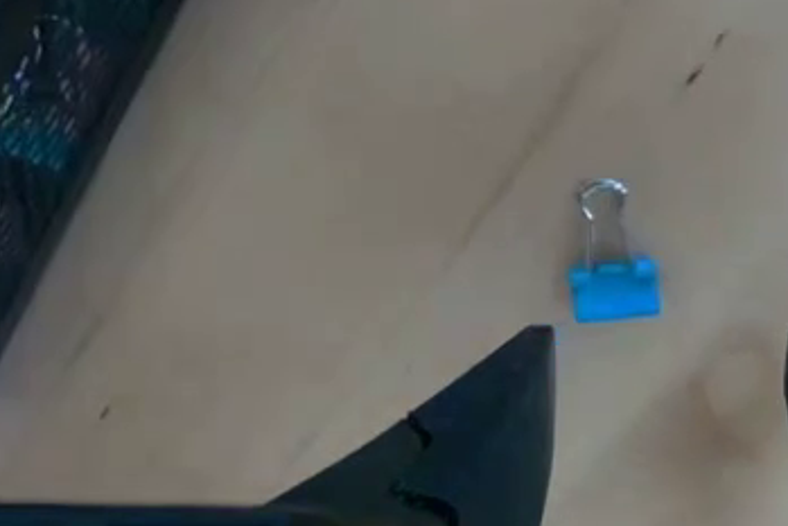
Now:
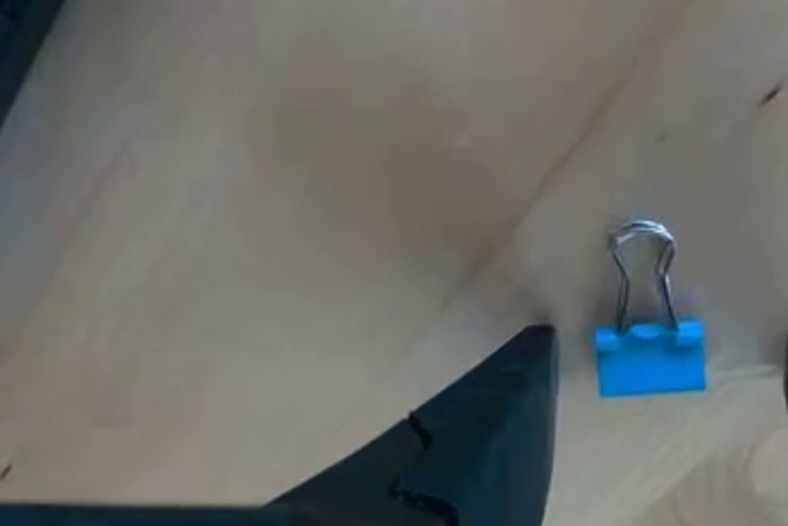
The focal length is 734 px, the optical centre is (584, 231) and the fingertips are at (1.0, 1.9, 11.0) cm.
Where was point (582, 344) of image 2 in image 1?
[558, 284]
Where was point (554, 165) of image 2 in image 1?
[533, 140]
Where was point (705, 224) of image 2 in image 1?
[651, 179]
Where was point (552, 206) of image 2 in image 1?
[532, 172]
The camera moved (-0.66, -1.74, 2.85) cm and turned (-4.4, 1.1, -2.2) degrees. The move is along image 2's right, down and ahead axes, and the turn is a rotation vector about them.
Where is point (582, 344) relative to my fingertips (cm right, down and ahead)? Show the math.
In image 1: (558, 284)
Lens distortion: small
Without the rotation = (558, 284) rotated by (4.4, -1.1, 2.2) degrees = (543, 226)
Parallax in y = 226 - 344 = -118 px
Pixels from centre = 226 - 231 = -5 px
Depth = (focal length · move down - pixels from centre · move ahead) / parallax = (734 · (-1.74) - (-5) · 2.85) / (-118) = (-1277.16 - (-14.25)) / (-118) = -1262.91 / (-118) = 10.7 cm
Right of the camera = (x - centre x) · depth / focal length = (582 - 584) · 10.7 / 734 = 0.0 cm
Down from the camera = (y - centre y) · depth / focal length = (344 - 231) · 10.7 / 734 = 1.6 cm
From the fingertips = (right, down, depth) - fingertips = (0.0, 1.6, 10.7) - (1.0, 1.9, 11.0) = (-1.0, -0.3, -0.3) cm
Would the fingertips close on that exact spot? yes
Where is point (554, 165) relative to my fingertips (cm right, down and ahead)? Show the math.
In image 1: (533, 140)
Lens distortion: small
Without the rotation = (533, 140) rotated by (4.4, -1.1, 2.2) degrees = (523, 80)
Parallax in y = 80 - 165 = -85 px
Pixels from centre = 80 - 231 = -151 px
Depth = (focal length · move down - pixels from centre · move ahead) / parallax = (734 · (-1.74) - (-151) · 2.85) / (-85) = (-1277.16 - (-430.35)) / (-85) = -846.81 / (-85) = 10.0 cm
Right of the camera = (x - centre x) · depth / focal length = (554 - 584) · 10.0 / 734 = -0.4 cm
Down from the camera = (y - centre y) · depth / focal length = (165 - 231) · 10.0 / 734 = -0.9 cm
From the fingertips = (right, down, depth) - fingertips = (-0.4, -0.9, 10.0) - (1.0, 1.9, 11.0) = (-1.4, -2.8, -1.0) cm
Would the fingertips close on that exact spot? no
